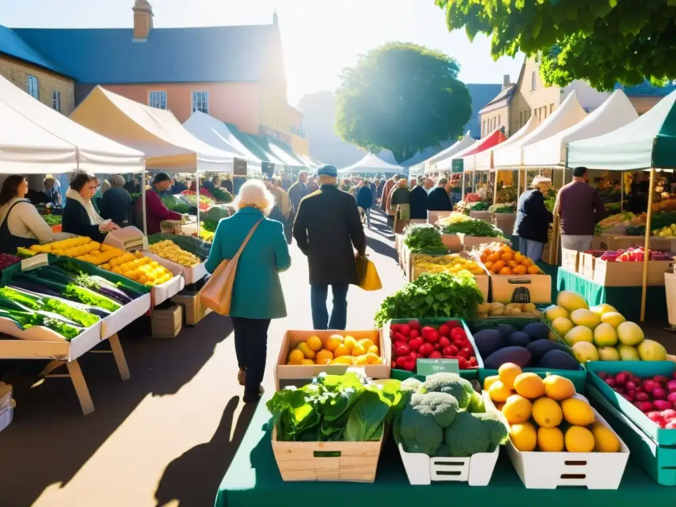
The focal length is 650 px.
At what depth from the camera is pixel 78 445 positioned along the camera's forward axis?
457 cm

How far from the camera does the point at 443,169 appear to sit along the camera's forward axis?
74.3 ft

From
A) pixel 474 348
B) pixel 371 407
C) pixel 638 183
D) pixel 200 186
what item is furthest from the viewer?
pixel 200 186

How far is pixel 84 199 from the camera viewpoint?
7883 millimetres

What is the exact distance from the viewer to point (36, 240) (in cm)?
721

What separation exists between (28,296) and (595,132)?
381 inches

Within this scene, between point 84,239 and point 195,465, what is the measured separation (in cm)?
404

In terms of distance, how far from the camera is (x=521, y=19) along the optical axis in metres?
5.07

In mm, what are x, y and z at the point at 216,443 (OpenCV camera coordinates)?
(-863, 1350, 4609)

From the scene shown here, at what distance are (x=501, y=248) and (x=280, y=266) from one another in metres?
3.59

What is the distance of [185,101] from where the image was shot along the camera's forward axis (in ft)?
137

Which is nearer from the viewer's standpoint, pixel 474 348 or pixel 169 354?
pixel 474 348

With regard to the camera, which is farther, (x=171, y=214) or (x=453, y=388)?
(x=171, y=214)

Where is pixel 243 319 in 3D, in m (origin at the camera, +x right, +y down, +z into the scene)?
(-0.77, 0.54, 5.31)

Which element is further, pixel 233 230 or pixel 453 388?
pixel 233 230

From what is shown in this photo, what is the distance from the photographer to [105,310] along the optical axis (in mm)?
5719

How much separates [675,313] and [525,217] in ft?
10.9

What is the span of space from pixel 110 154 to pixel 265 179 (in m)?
17.3

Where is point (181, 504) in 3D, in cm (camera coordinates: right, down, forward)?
(-90, 144, 373)

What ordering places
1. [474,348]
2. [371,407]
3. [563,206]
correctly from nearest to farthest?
[371,407], [474,348], [563,206]

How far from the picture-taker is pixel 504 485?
2.68m

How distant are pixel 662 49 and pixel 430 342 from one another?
4.35m

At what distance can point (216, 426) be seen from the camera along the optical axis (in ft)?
16.2
